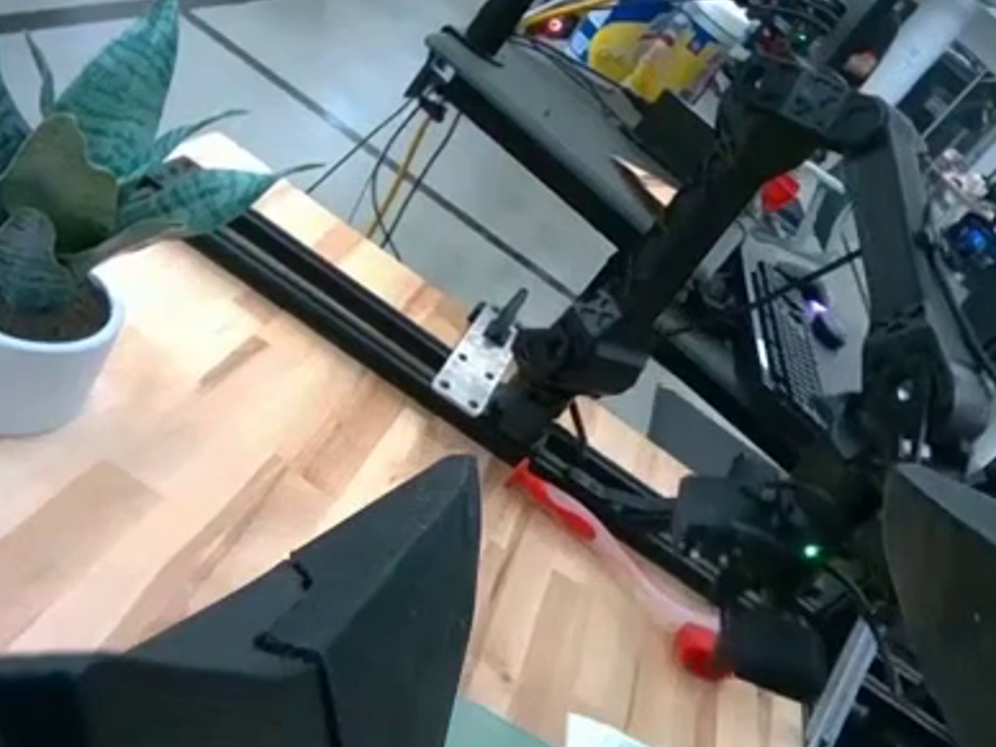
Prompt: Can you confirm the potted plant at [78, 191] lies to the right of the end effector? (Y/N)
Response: N.

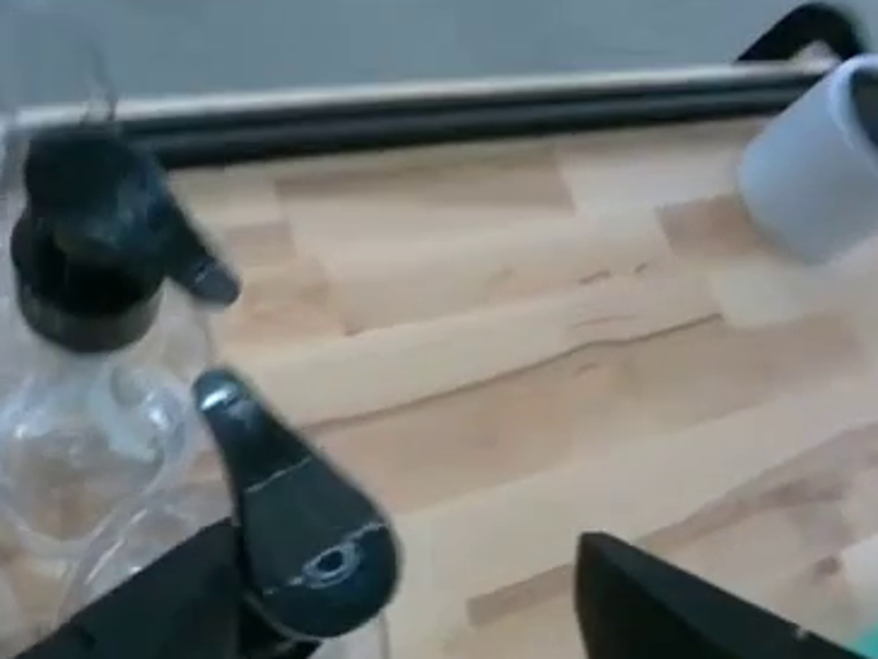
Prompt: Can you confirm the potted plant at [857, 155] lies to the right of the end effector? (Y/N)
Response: Y.

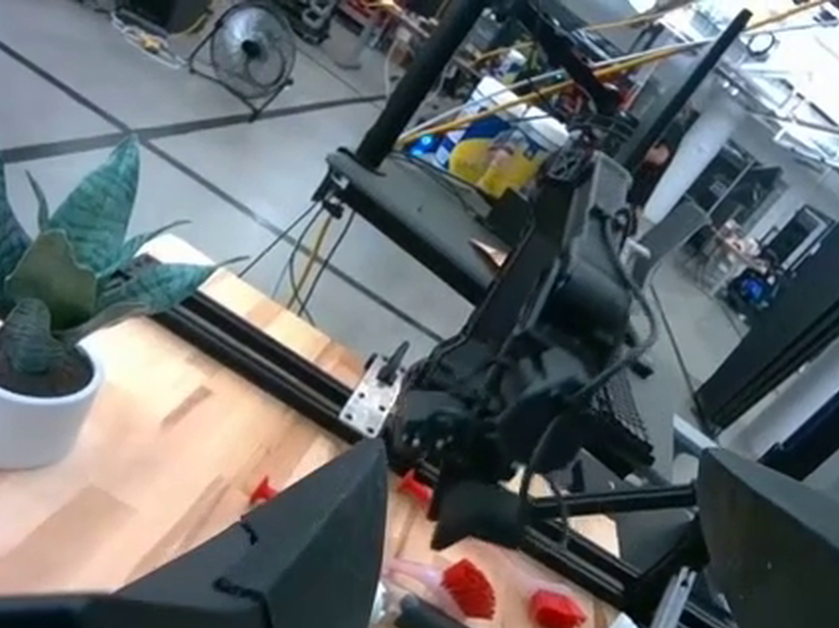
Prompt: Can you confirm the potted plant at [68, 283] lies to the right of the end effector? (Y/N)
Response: N.

